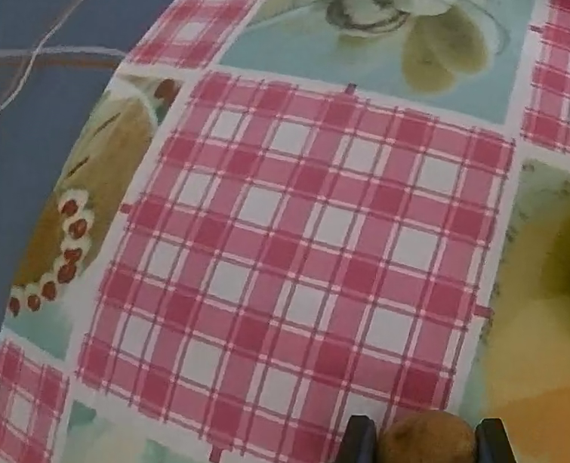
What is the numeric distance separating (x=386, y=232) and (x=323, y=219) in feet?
0.067

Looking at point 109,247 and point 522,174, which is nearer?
point 522,174

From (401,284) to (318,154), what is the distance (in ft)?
0.174

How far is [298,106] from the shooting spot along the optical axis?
0.542 feet

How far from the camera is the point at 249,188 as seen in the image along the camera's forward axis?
0.157m

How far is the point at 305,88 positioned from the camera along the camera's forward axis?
168 mm

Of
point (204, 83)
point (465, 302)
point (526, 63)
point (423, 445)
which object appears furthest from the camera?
point (204, 83)

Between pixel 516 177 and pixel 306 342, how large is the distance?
8.6 cm

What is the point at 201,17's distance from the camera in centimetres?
19.9

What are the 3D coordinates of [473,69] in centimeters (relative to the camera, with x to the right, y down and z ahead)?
(6.7, -6.3, 15.7)

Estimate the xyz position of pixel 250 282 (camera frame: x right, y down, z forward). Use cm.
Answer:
(-1.1, 1.6, 14.4)

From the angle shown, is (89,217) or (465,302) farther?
(89,217)

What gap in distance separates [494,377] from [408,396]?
0.084 feet

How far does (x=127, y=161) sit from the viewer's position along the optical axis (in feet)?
0.571

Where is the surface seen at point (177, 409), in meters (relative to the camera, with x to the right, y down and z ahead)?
(-0.036, 0.053, 0.135)

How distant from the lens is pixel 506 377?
116 millimetres

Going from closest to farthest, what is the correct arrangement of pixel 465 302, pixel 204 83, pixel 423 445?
pixel 423 445 → pixel 465 302 → pixel 204 83

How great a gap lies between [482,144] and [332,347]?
0.274ft

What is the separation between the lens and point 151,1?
0.215m

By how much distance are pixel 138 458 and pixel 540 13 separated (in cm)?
22.9

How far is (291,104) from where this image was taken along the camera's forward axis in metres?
0.166

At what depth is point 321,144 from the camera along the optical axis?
157 millimetres

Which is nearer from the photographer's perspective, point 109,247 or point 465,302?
point 465,302
